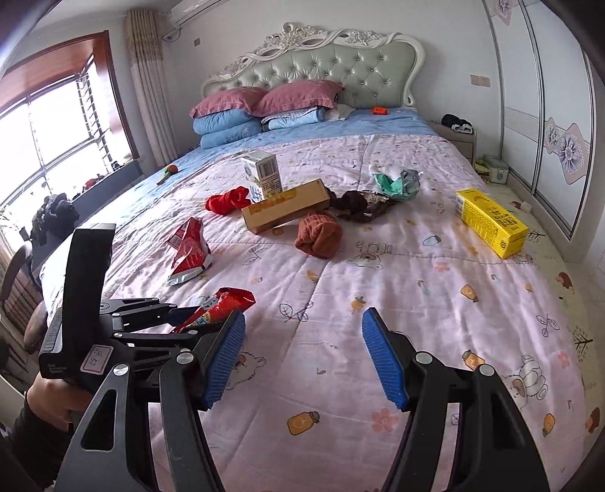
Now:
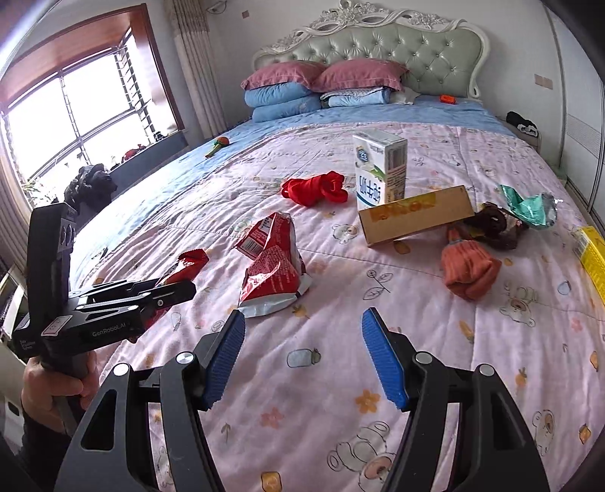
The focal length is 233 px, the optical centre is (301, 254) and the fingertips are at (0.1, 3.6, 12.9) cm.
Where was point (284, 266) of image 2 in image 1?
[194, 250]
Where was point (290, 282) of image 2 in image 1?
[198, 259]
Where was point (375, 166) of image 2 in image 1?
[254, 177]
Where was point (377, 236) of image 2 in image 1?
[253, 224]
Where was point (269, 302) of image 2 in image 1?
[185, 274]
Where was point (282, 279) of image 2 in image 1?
[193, 257]
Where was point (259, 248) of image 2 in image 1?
[181, 241]
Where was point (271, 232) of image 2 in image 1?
[187, 230]
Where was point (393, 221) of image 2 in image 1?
[264, 212]
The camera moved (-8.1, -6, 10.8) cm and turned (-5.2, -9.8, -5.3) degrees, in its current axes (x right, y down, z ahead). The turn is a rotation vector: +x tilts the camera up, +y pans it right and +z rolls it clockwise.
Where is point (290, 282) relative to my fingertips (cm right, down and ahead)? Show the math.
Match in image 1: (198, 259)
Lens distortion: small
With the camera's turn undone = (198, 259) rotated by (5.2, 9.8, 5.3) degrees = (243, 231)
Disparity in y = 231 - 282 = -51 px
Pixels from centre = 231 - 254 = -23 px
Depth = (focal length · move down - pixels from centre · move ahead) / disparity = (233 · (-6) - (-23) · 10.8) / (-51) = (-1398 - (-248.4)) / (-51) = -1149.6 / (-51) = 22.5 cm
Right of the camera = (x - centre x) · depth / focal length = (290 - 301) · 22.5 / 233 = -1.1 cm
Down from the camera = (y - centre y) · depth / focal length = (282 - 254) · 22.5 / 233 = 2.7 cm
From the fingertips = (right, down, depth) - fingertips = (-1.1, 2.7, 22.5) - (0.1, 3.6, 12.9) = (-1.2, -0.9, 9.6) cm
Is that point where the fingertips would close? no
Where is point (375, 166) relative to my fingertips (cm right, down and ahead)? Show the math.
Match in image 1: (254, 177)
Lens distortion: too large to triangulate
Depth by eye ≈ 22.8 cm
Right of the camera ≈ 8.0 cm
Down from the camera ≈ -9.4 cm
From the fingertips = (right, down, depth) - fingertips = (8.0, -9.4, 22.8) - (0.1, 3.6, 12.9) = (7.9, -13.0, 9.9) cm
Is that point where the fingertips would close? no
